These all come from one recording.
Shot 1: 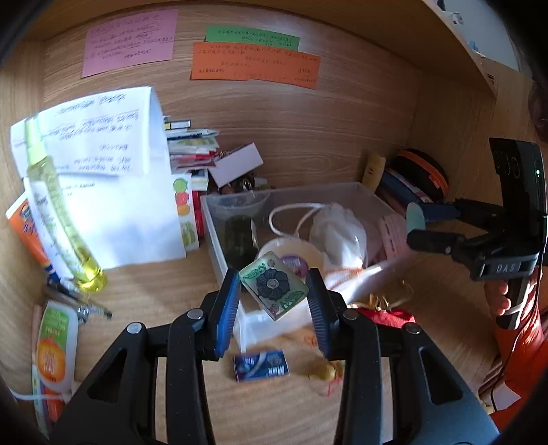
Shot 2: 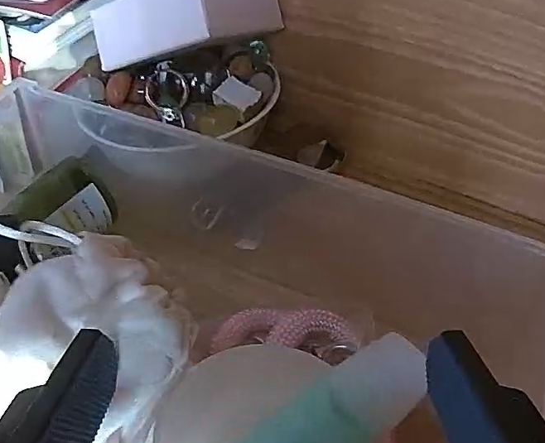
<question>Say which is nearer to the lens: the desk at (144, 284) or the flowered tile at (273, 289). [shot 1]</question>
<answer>the flowered tile</answer>
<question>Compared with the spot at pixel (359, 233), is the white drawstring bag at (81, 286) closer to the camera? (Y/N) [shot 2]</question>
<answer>Y</answer>
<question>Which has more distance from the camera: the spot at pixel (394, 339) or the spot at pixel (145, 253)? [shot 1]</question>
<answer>the spot at pixel (145, 253)</answer>
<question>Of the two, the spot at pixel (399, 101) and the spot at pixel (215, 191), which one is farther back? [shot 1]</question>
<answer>the spot at pixel (399, 101)</answer>
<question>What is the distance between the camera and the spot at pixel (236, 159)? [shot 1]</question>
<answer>273 mm</answer>
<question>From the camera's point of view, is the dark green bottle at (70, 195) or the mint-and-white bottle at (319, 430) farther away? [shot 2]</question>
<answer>the dark green bottle</answer>
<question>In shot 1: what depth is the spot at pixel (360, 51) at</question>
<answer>279 mm</answer>
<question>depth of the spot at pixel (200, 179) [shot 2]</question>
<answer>218 mm</answer>
